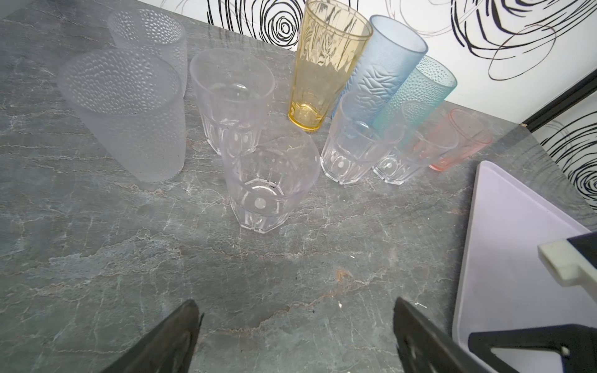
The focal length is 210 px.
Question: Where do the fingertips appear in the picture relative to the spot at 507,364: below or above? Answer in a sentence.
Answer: In the picture, the fingertips are above the spot at 507,364.

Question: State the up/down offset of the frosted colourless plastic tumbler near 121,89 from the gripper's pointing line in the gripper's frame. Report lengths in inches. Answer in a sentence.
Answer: The vertical component of the frosted colourless plastic tumbler near 121,89's offset from the gripper axis, in the wrist image, is 3.1 inches up.

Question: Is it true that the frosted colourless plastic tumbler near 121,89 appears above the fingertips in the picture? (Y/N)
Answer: Y.

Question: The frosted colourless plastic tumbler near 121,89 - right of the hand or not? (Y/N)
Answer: N.

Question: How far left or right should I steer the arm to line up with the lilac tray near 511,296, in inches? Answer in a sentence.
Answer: Laterally, the lilac tray near 511,296 lies away from the gripper tips by 11.4 inches right.

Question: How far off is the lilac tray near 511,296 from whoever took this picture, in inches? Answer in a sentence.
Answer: From the lens, the lilac tray near 511,296 is about 11.0 inches away.

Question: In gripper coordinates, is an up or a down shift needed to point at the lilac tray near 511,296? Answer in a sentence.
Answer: For pointing at the lilac tray near 511,296, the required vertical shift in the gripper frame is down.

